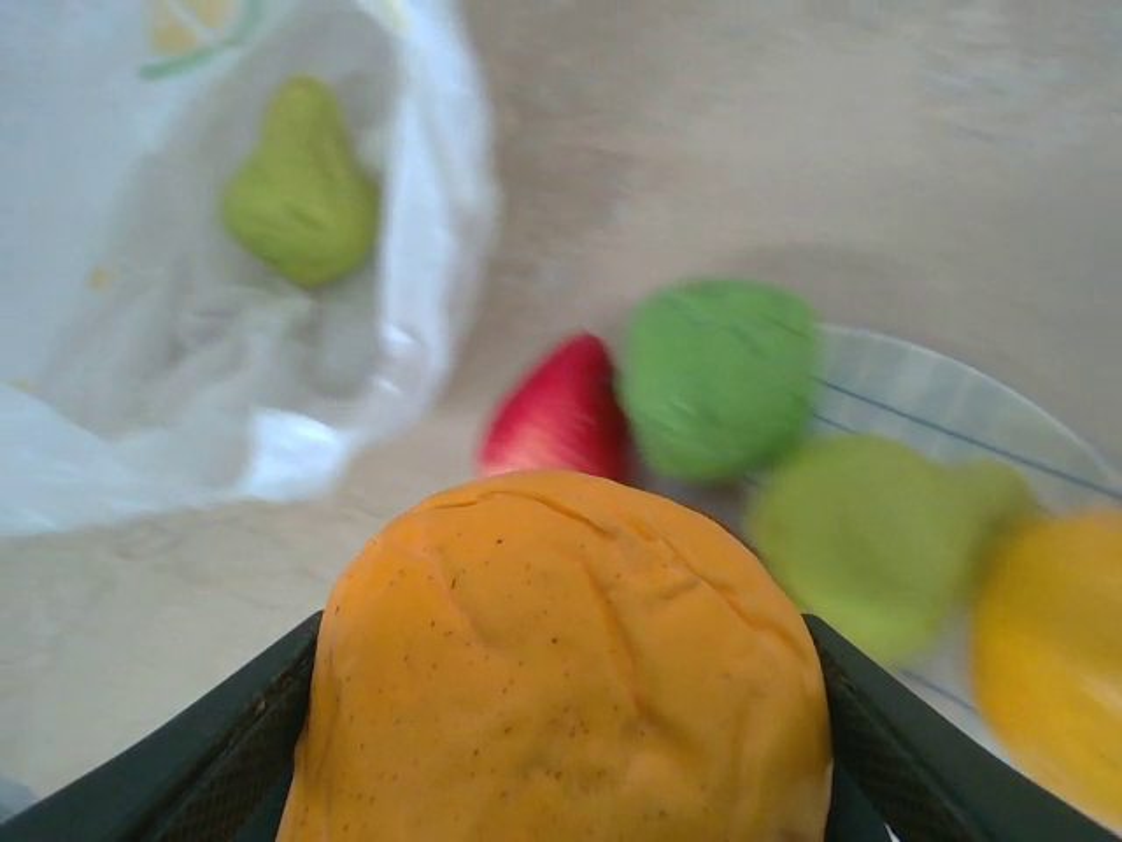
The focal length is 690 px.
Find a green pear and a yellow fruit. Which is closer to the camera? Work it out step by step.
Green pear: at (302, 200), depth ≈ 30.7 cm
Yellow fruit: at (558, 658), depth ≈ 7.5 cm
Depths: 7.5 < 30.7
Answer: yellow fruit
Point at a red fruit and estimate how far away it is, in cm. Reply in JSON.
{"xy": [563, 420], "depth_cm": 22.8}
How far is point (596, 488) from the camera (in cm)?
9.3
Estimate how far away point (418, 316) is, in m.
0.23
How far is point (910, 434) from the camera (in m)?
0.24
